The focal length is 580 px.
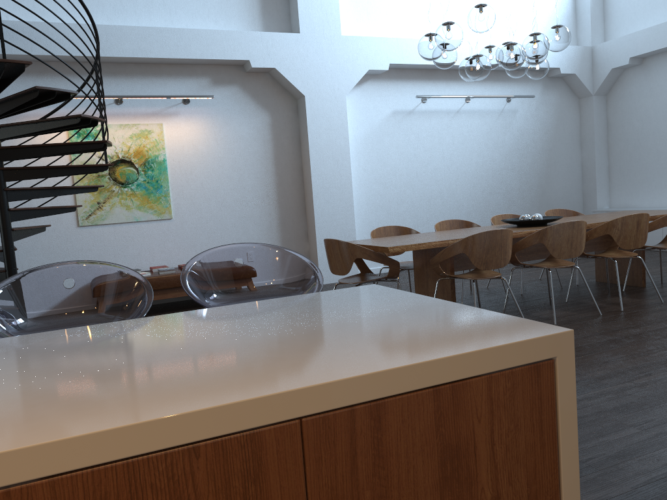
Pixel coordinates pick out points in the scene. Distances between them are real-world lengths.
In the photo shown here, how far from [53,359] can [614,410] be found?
266 cm

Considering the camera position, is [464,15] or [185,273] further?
[464,15]

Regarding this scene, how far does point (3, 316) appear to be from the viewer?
1.88 metres

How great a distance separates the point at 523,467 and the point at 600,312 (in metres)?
4.19

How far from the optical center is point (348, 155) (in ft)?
26.1

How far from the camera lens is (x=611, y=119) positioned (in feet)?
32.1

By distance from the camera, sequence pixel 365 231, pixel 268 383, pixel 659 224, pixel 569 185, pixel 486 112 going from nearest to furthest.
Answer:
pixel 268 383
pixel 659 224
pixel 365 231
pixel 486 112
pixel 569 185

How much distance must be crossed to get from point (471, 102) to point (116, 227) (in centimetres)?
562

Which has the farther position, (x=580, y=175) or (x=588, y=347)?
(x=580, y=175)

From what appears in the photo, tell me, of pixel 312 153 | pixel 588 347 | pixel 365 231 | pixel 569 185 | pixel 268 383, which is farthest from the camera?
pixel 569 185

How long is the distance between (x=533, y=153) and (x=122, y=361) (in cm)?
942

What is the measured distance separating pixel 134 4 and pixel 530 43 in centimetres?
473

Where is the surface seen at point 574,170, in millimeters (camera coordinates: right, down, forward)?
(4179, -1374, 10031)

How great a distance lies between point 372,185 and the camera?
8.48 meters

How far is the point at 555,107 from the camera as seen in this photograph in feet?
32.1

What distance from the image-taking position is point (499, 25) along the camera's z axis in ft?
30.3

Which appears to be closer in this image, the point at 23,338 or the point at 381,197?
the point at 23,338

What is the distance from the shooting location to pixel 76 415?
917mm

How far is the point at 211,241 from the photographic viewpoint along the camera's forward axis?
757 centimetres

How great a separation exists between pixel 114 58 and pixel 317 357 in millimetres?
6643

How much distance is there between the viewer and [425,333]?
1.28 metres

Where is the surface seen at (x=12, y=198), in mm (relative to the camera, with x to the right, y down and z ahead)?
(-2974, -480, 5356)

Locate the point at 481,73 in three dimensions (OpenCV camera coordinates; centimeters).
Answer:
(136, -162, 530)
